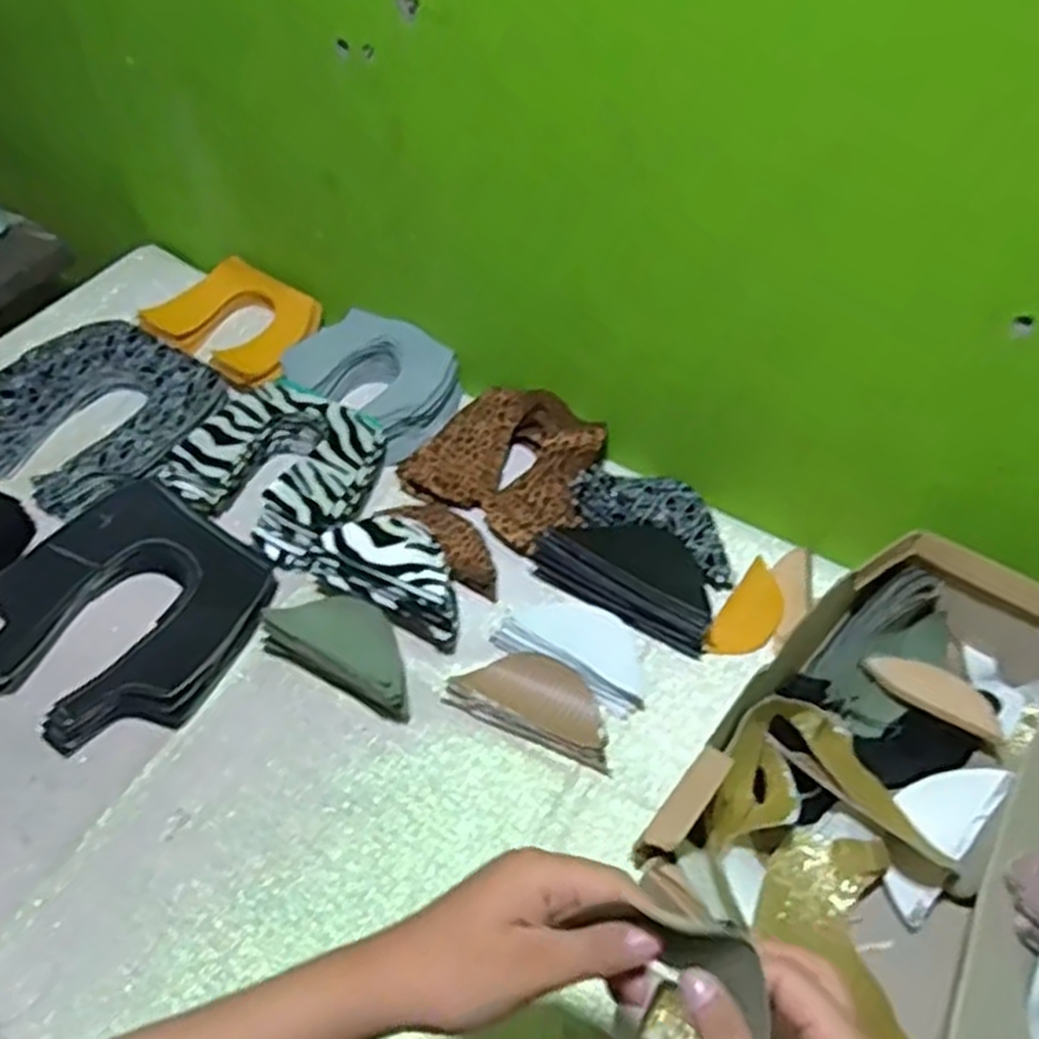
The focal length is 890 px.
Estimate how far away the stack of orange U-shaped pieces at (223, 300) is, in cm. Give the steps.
Edge pixels: (147, 307), (268, 378)
Physical size ≈ 14.0 cm
Apparent size = √((268 - 147)² + (378 - 307)²) = 140 px
Distance = focal length · physical size / apparent size = 890 · 14.0 / 140 = 89.0 cm
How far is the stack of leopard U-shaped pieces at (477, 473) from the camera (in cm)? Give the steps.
Edge pixels: (429, 439), (577, 523)
Physical size ≈ 14.9 cm
Apparent size = √((577 - 429)² + (523 - 439)²) = 170 px
Distance = focal length · physical size / apparent size = 890 · 14.9 / 170 = 78.0 cm
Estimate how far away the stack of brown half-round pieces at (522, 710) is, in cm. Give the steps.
Edge pixels: (448, 679), (605, 748)
Physical size ≈ 12.5 cm
Apparent size = √((605 - 448)² + (748 - 679)²) = 171 px
Distance = focal length · physical size / apparent size = 890 · 12.5 / 171 = 65.1 cm
